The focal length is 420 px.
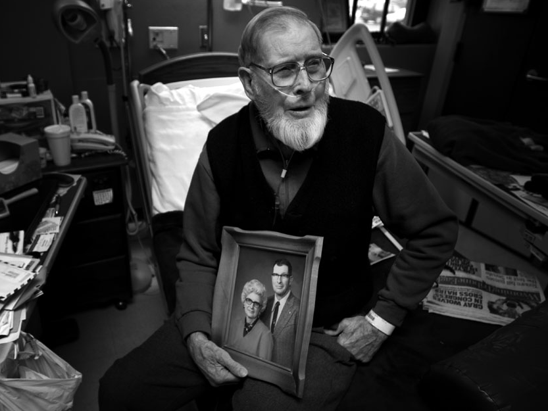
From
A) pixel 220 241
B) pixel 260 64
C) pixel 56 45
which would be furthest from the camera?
pixel 56 45

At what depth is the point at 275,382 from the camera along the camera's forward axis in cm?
103

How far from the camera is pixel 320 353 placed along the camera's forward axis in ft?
3.69

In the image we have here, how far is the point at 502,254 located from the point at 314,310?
213 cm

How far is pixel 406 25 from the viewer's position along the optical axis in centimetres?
373

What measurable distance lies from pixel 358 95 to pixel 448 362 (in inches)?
59.2

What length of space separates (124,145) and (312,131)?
1845 mm

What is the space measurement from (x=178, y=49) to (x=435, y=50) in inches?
93.2

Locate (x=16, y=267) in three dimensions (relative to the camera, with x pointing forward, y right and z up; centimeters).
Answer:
(109, -66, -16)

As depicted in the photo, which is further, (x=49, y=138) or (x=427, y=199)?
(x=49, y=138)

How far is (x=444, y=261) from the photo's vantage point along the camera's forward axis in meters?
1.15

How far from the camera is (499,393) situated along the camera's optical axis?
0.90 metres

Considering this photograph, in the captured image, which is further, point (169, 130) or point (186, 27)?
point (186, 27)

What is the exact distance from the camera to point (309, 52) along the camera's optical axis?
3.40ft

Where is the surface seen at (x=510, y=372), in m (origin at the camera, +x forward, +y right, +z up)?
(0.95, 0.54, -0.38)

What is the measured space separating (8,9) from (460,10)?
320 cm

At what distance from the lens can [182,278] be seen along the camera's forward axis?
1.24 m

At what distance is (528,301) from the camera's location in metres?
1.41

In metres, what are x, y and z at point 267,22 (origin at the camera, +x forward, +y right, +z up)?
(1.05, -0.02, 0.46)

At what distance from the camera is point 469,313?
137 centimetres

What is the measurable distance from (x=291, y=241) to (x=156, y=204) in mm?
988

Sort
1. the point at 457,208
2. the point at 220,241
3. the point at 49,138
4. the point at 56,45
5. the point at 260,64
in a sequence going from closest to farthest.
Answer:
the point at 260,64
the point at 220,241
the point at 49,138
the point at 56,45
the point at 457,208

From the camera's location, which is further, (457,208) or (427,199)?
(457,208)
